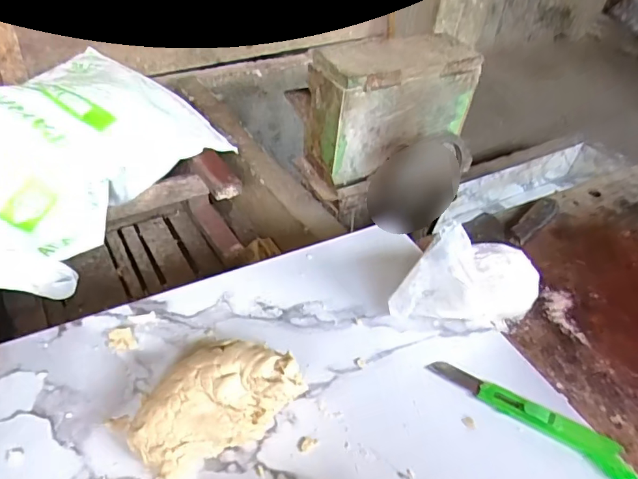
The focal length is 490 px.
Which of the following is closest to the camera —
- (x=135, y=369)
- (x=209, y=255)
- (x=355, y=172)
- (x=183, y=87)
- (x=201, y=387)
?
(x=201, y=387)

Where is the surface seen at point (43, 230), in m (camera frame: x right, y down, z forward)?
(-0.478, -0.015, 0.851)

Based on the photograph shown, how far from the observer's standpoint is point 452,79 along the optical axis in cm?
101.0

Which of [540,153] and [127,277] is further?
[540,153]

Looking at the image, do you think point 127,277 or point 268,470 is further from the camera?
point 127,277

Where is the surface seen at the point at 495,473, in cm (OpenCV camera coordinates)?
(15.5, 20.6, 43.2)

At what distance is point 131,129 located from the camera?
0.924 metres

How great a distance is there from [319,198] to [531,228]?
47.5 cm

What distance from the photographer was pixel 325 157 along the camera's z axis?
0.990m

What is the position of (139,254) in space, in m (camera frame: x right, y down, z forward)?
(-0.417, 0.034, 1.141)

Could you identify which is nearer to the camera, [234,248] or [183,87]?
[234,248]

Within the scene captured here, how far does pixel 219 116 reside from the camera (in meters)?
1.278

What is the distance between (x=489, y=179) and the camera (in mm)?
2025

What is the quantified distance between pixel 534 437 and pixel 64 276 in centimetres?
70.9

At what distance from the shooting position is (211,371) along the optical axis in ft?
1.380

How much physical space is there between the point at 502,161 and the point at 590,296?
1.698 m

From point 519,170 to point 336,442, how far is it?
6.482 ft

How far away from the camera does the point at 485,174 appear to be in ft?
6.652

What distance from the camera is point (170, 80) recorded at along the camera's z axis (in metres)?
1.410

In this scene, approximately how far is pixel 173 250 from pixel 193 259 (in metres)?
0.051

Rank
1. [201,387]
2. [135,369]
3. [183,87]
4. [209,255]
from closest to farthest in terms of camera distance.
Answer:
[201,387], [135,369], [209,255], [183,87]

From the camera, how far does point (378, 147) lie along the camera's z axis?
1017 millimetres

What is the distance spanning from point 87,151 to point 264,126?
3.173 ft
